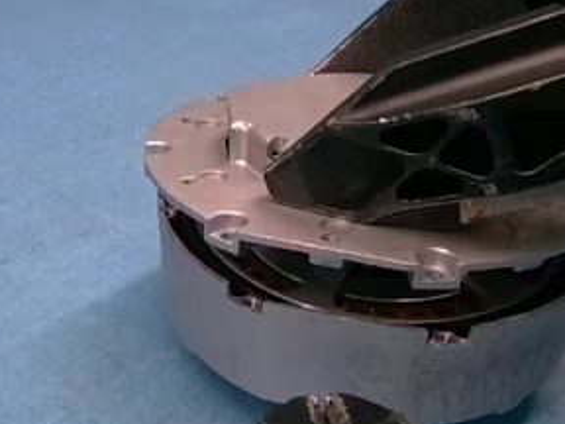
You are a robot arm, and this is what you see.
Operator: Please tell me the depth of the point at (16, 346) as seen from the camera. Give it in centimeters.
Robot: approximately 16.6 centimeters
Operator: For this image, is the camera closer to the point at (448, 69) or not, when compared with the point at (562, 224)?
Robot: yes
Operator: Give me the difference in range between the point at (167, 36) and the point at (426, 87), the first being farther. Give it in centimeters.
Robot: approximately 20.2 centimeters
Operator: Give me the range from the camera to the point at (524, 193). Give it in centimeters.
Robot: approximately 11.6 centimeters
Operator: How far does the camera sit from the point at (273, 101) (centimeters)?
Robot: approximately 16.9 centimeters
